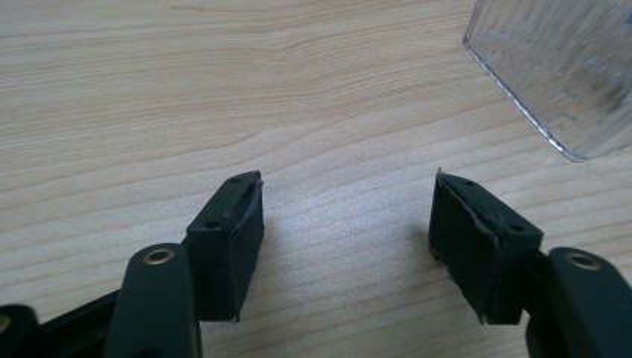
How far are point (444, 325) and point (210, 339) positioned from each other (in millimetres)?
68

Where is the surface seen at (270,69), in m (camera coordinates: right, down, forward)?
(-0.021, -0.050, 0.148)

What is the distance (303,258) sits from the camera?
0.341ft

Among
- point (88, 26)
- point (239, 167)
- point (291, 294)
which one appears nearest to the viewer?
point (291, 294)

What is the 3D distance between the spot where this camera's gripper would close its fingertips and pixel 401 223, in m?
0.02

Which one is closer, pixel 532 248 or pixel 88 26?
pixel 532 248

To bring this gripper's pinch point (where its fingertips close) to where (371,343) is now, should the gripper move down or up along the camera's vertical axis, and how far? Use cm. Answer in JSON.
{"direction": "down", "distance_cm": 3.9}

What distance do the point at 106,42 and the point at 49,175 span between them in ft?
0.25

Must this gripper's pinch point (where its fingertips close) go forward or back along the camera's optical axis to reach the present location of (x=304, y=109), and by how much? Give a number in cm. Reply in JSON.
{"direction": "forward", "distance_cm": 2.2}

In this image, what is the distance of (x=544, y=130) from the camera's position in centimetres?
12.7

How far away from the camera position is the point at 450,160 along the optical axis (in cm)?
12.3

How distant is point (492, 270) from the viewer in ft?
0.22

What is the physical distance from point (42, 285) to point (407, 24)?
0.18m

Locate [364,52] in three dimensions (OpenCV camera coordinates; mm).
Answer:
(23, -60, 153)

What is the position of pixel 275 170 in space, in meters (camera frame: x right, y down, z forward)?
(-0.015, -0.003, 0.120)

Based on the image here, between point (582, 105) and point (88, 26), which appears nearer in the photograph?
point (582, 105)

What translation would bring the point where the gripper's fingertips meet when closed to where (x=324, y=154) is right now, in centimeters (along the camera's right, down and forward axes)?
(-0.7, -1.7, 1.1)

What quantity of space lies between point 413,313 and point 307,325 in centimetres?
3.1

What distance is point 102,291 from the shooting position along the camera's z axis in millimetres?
98

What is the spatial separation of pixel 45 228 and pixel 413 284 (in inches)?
4.83

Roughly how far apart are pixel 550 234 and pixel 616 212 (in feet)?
0.09

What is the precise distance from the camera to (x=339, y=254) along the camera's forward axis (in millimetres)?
105

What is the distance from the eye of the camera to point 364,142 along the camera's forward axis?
127 millimetres

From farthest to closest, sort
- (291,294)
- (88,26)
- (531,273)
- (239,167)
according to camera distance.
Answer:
(88,26)
(239,167)
(291,294)
(531,273)

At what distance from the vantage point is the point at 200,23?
0.540ft

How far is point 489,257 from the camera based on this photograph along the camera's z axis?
0.224 ft

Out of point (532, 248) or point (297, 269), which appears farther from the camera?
point (297, 269)
